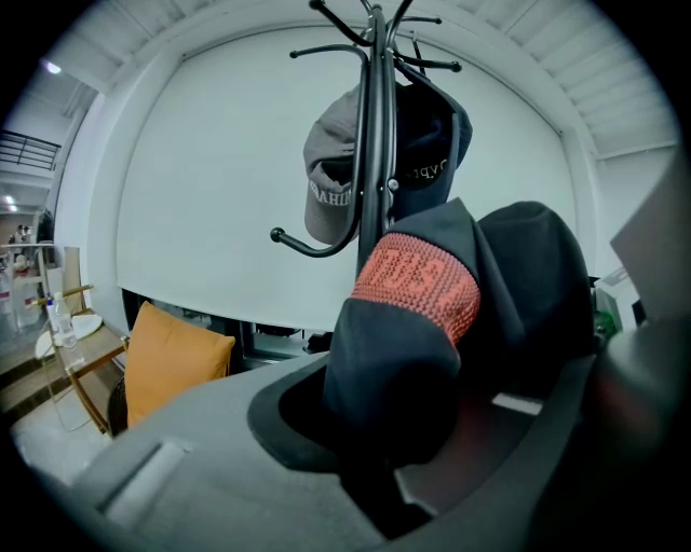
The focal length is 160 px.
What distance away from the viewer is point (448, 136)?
135 millimetres

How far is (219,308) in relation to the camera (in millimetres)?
529

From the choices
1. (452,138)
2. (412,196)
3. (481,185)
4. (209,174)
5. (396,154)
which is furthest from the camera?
(481,185)

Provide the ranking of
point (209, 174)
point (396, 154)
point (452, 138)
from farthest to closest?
point (209, 174)
point (396, 154)
point (452, 138)

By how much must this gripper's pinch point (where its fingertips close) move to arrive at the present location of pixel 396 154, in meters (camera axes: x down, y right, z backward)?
(-0.172, 0.044, -0.028)

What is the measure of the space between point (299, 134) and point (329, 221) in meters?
0.504

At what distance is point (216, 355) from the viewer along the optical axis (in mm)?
312

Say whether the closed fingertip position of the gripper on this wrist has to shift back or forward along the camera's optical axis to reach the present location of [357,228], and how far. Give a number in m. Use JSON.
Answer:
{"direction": "forward", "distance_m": 0.070}

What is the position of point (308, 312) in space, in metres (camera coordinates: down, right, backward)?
(0.137, -0.128, -0.551)

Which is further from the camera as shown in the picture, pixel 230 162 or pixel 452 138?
pixel 230 162

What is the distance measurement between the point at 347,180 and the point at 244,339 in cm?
87.0

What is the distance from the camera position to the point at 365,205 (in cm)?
15.6

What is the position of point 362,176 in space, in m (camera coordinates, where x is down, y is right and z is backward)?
(-0.106, 0.019, -0.163)

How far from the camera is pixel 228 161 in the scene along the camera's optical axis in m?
0.471

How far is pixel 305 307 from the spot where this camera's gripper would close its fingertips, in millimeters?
467

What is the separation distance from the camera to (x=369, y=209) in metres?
0.153

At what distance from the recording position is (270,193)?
0.499 m

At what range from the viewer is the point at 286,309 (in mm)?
545

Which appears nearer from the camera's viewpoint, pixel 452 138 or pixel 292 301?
pixel 452 138

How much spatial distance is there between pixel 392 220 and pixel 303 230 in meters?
0.428

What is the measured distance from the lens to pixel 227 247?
20.01 inches

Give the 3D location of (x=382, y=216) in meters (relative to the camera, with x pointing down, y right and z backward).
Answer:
(-0.053, 0.035, -0.145)

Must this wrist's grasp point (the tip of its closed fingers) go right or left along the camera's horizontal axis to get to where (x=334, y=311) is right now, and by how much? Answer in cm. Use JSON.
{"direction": "left", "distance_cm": 4.5}

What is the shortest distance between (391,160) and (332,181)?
82 millimetres

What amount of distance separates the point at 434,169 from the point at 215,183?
0.712 meters

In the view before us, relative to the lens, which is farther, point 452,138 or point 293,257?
point 293,257

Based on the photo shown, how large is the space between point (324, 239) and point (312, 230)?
3.0 centimetres
